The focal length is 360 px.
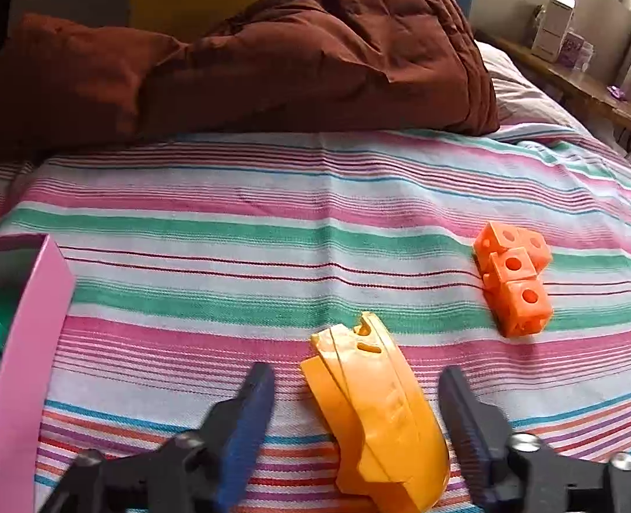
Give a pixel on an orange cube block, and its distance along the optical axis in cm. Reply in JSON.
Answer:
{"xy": [514, 287], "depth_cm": 14.5}

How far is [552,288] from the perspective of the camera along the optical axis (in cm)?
17.2

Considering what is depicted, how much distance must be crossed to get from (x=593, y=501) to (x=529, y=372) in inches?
3.68

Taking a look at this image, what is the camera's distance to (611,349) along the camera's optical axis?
0.478 ft

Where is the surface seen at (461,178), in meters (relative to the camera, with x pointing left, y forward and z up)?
(-0.102, 0.235, 0.057)

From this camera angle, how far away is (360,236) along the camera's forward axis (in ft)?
0.594

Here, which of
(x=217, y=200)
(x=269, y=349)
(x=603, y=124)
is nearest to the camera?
(x=269, y=349)

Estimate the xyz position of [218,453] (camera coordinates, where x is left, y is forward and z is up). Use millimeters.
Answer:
(23, 70, -44)

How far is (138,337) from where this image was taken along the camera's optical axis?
0.419 feet

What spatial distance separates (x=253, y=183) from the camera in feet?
0.661

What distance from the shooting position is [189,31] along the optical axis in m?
0.604

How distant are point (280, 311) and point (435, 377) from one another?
0.225 feet

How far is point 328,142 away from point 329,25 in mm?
106

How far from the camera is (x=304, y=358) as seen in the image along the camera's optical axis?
0.431ft

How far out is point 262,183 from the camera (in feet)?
0.664

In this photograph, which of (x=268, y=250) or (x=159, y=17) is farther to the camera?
(x=159, y=17)

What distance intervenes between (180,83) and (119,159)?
0.064m

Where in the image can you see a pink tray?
(24, 394)

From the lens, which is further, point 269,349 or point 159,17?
point 159,17
